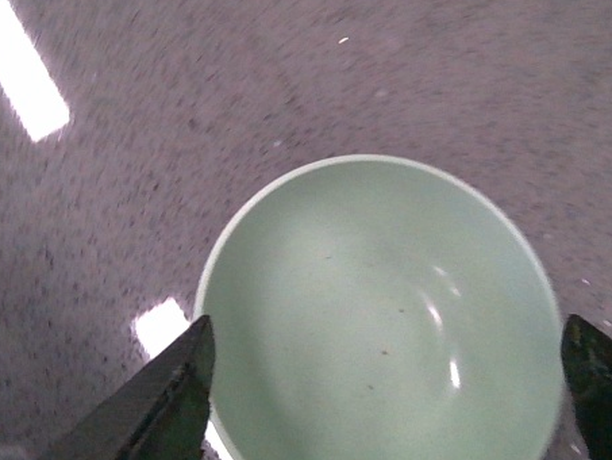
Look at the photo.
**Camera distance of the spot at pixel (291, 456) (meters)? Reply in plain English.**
Relative to the camera, the spot at pixel (291, 456) sits at a depth of 0.208 m.

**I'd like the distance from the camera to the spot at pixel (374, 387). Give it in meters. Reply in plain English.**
The camera depth at the spot at pixel (374, 387) is 0.229 m.

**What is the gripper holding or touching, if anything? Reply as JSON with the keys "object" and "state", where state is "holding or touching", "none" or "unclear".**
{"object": "pale green bowl", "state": "unclear"}

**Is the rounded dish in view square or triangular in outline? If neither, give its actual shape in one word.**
Round

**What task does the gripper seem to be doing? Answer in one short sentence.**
It seems to be picking up or putting down a bowl.

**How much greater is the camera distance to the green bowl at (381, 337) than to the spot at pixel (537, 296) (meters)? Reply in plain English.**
The distance from the camera to the green bowl at (381, 337) exceeds that to the spot at pixel (537, 296) by 0.032 m.

